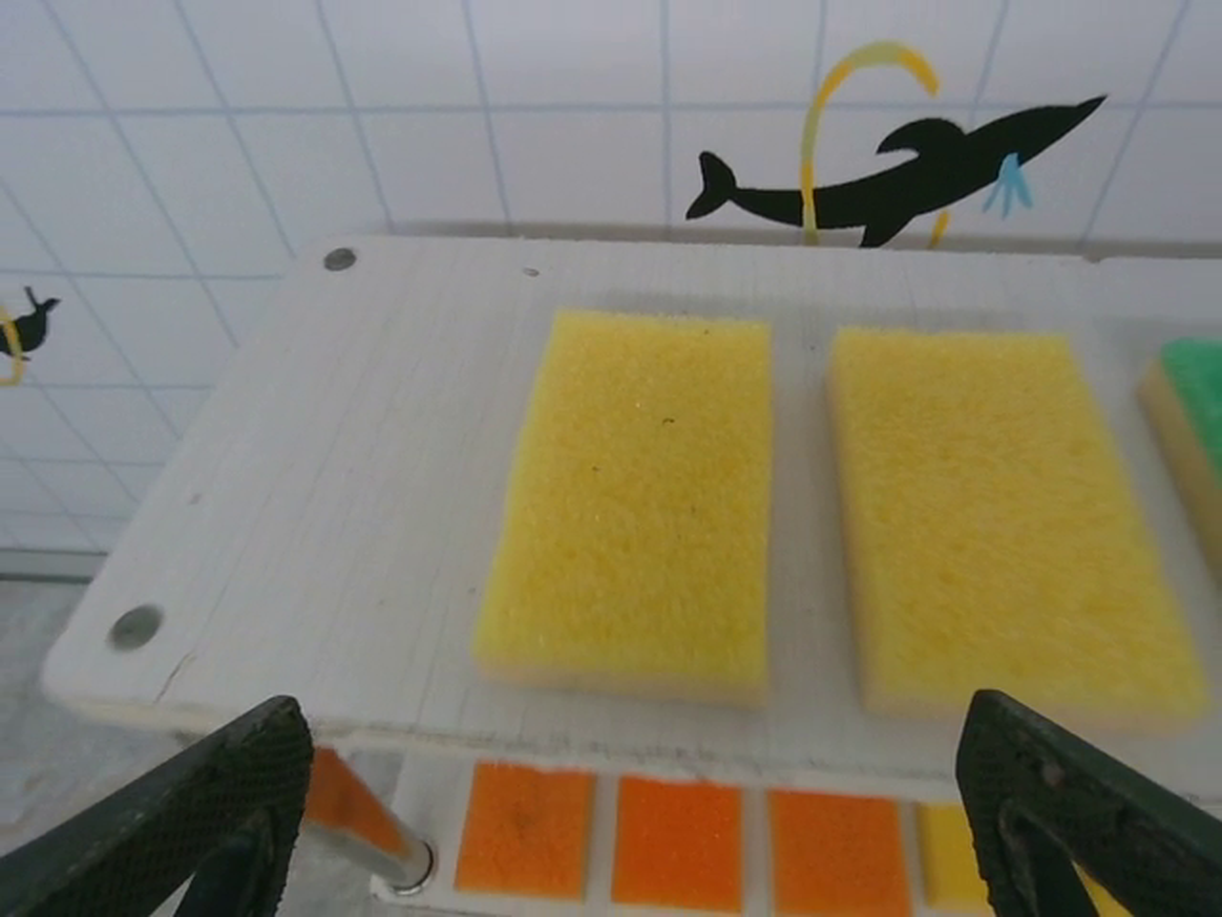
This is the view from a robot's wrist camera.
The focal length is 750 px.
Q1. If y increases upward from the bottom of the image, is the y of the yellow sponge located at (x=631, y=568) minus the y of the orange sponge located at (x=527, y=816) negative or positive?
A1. Positive.

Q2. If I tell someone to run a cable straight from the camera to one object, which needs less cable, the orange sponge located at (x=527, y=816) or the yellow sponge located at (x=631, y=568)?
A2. The yellow sponge.

